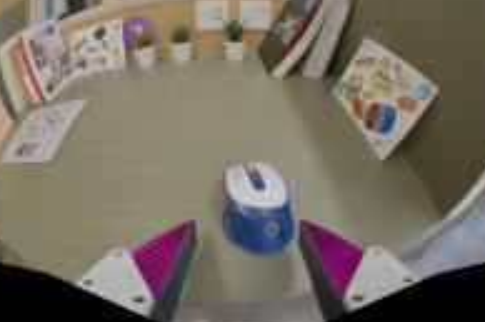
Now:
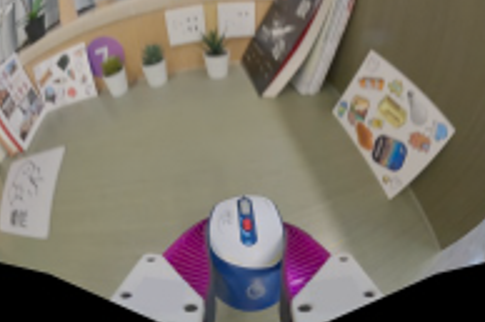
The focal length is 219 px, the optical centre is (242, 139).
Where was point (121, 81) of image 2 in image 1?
[150, 54]
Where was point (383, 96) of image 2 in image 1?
[375, 71]
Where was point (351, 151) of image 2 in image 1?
[347, 122]
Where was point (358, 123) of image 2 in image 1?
[353, 97]
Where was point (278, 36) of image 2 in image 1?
[288, 27]
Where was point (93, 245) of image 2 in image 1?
[95, 166]
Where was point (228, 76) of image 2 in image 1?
[244, 60]
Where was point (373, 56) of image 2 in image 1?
[367, 41]
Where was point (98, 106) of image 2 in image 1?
[125, 75]
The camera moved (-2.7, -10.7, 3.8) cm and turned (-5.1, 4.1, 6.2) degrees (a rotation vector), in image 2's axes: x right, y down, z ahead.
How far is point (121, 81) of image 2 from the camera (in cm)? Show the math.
Same point in image 1: (150, 54)
Lens distortion: too large to triangulate
Depth by eye ~ 44.1 cm
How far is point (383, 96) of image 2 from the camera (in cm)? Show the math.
Same point in image 1: (375, 71)
Lens distortion: too large to triangulate
Depth by eye ~ 29.7 cm
